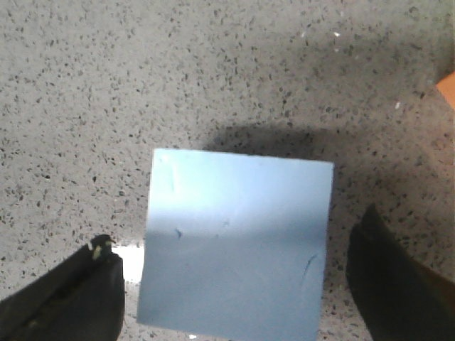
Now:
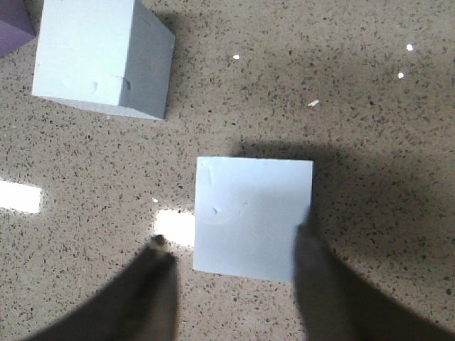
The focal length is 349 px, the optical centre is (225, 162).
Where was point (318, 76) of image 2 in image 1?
[129, 208]
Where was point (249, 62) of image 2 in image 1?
[45, 194]
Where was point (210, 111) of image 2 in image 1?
[2, 260]
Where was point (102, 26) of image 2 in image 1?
out of view
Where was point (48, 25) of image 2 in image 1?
out of view
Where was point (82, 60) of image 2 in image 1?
out of view
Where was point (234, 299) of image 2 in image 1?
out of view
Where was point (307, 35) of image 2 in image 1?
[112, 157]
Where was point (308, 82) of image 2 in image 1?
[119, 216]
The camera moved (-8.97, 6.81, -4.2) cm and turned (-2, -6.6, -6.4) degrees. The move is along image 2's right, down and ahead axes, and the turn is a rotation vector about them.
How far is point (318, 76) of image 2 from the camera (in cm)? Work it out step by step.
Same point in image 1: (129, 208)
Lens distortion: small
Without the rotation = (129, 208) rotated by (2, 6.6, 6.4) degrees = (168, 186)
Disparity in x = 168 - 318 = -150 px
Pixels from centre = 168 - 225 = -57 px
Depth = (focal length * move right - pixels from centre * move ahead) / disparity = (349 * (-8.97) - (-57) * (-4.2)) / (-150) = (-3130.53 - 239.4) / (-150) = -3369.93 / (-150) = 22.5 cm
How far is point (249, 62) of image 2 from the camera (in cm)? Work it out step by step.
Same point in image 1: (45, 194)
Lens distortion: small
Without the rotation = (45, 194) rotated by (2, 6.6, 6.4) degrees = (92, 163)
Disparity in x = 92 - 249 = -157 px
Pixels from centre = 92 - 225 = -133 px
Depth = (focal length * move right - pixels from centre * move ahead) / disparity = (349 * (-8.97) - (-133) * (-4.2)) / (-157) = (-3130.53 - 558.6) / (-157) = -3689.13 / (-157) = 23.5 cm
